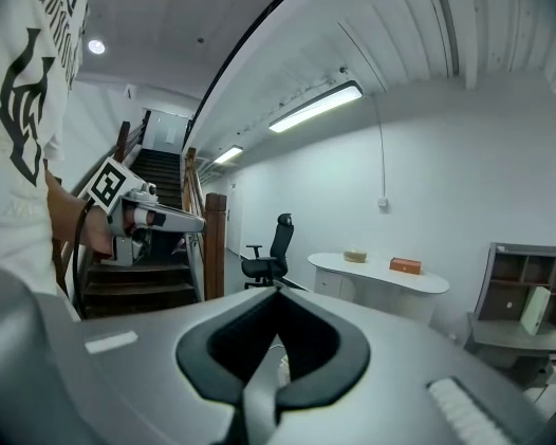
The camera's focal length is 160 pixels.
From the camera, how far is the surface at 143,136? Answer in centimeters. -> ~351 cm
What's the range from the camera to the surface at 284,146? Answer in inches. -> ~101 in
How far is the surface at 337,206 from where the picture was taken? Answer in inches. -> ~72 in
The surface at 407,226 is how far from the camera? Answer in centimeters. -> ~124 cm
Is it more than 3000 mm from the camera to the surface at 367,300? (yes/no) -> No
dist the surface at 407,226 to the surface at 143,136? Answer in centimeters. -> ~620 cm
